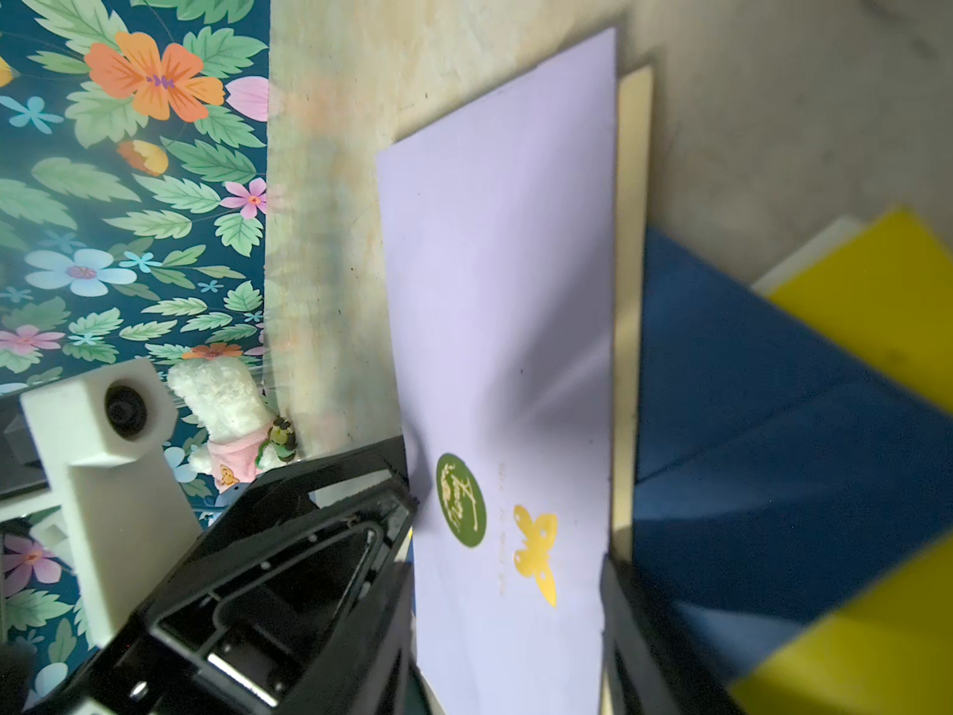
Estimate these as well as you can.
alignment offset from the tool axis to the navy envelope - right 47 mm, up 45 mm
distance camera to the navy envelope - 61 mm
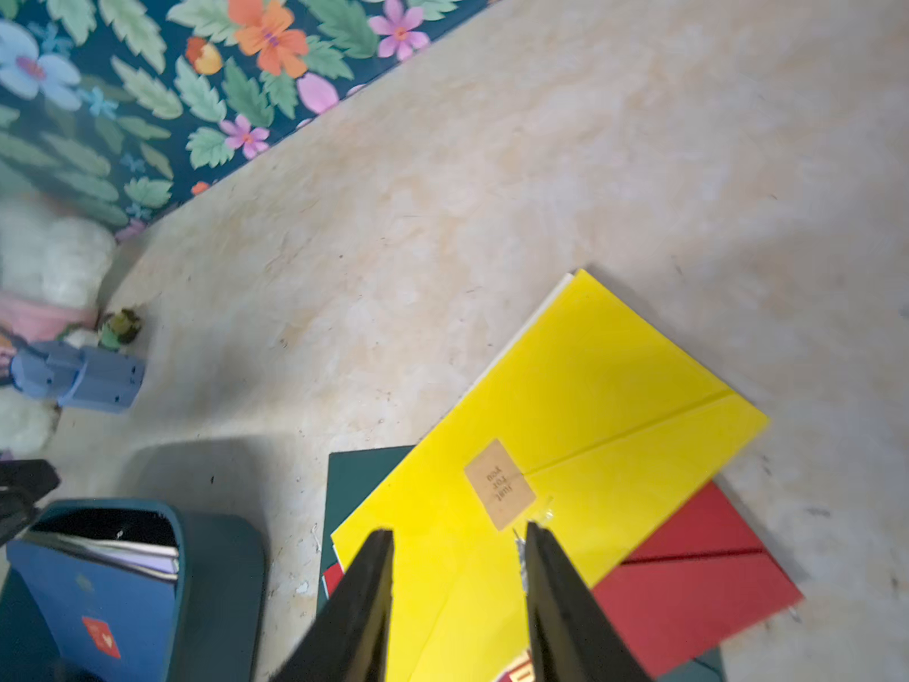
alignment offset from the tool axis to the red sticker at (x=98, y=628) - left 247 mm, down 208 mm
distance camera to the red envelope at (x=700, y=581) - 158 mm
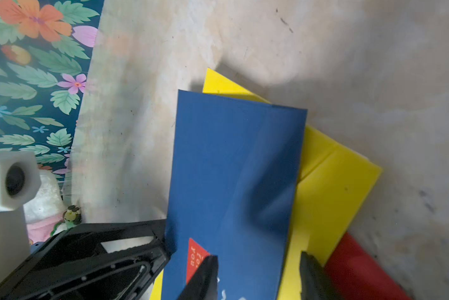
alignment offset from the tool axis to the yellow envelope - right 33 mm, up 43 mm
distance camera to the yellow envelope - 81 mm
